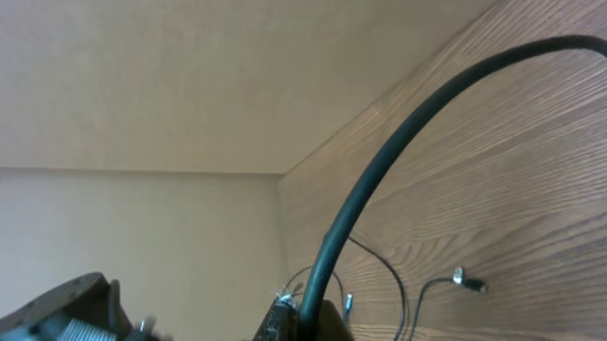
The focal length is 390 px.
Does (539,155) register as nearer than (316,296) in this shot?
No

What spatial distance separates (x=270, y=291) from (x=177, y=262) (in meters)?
0.250

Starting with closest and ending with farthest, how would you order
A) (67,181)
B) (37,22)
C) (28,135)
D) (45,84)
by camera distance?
1. (37,22)
2. (45,84)
3. (28,135)
4. (67,181)

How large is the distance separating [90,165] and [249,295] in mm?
487

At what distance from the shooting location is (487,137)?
18.49 inches

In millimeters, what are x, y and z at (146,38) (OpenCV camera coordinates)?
(-183, -154, 456)

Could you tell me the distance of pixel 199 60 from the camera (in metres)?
0.512

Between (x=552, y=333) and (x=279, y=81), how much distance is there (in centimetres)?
46.8

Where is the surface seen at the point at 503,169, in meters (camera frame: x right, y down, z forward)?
(0.236, -0.001, 0.449)

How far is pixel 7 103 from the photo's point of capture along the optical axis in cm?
56.5

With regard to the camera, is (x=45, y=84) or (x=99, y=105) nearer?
(x=45, y=84)

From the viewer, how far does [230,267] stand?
3.260 feet

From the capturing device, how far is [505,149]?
1.468 feet

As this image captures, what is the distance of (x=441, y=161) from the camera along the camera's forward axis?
1.762ft

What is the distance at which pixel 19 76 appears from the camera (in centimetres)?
50.1

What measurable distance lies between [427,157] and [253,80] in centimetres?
28.1

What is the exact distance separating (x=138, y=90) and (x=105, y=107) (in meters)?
0.083

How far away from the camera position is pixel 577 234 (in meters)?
0.372

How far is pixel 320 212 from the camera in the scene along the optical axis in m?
0.864

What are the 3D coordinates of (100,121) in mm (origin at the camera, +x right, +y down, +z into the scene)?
(-336, -82, 650)

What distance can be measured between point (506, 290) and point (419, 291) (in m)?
0.151

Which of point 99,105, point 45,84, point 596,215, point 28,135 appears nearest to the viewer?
point 596,215

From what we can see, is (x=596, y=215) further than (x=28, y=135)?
No
